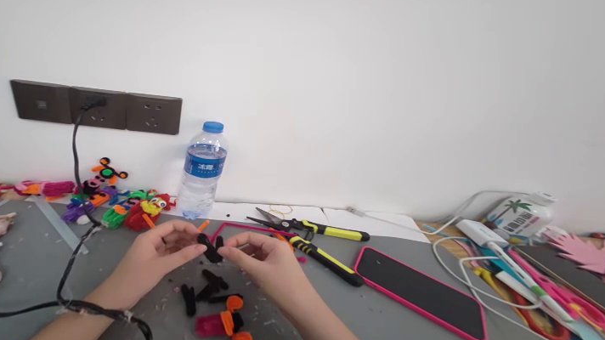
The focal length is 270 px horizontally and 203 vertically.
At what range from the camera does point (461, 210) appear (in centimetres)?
68.7

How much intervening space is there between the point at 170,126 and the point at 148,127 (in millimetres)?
35

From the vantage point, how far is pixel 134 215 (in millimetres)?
385

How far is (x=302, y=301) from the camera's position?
0.315 metres

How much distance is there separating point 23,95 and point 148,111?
0.621ft

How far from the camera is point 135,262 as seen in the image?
29.4 centimetres

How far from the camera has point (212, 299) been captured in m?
0.360

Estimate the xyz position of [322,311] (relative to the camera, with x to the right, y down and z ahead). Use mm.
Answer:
(10, 176, 322)

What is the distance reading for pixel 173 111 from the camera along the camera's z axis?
0.357 m

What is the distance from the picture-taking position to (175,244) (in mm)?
362

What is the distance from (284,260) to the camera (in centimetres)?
33.6

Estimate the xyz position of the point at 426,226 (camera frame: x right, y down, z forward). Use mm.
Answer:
(220, 131, 656)

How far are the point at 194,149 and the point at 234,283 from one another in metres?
0.239

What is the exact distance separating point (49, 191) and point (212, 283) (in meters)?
0.330

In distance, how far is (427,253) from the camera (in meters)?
0.575

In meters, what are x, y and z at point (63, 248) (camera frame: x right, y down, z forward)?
(-0.335, 0.156, 0.336)

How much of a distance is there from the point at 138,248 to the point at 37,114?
30.8 cm
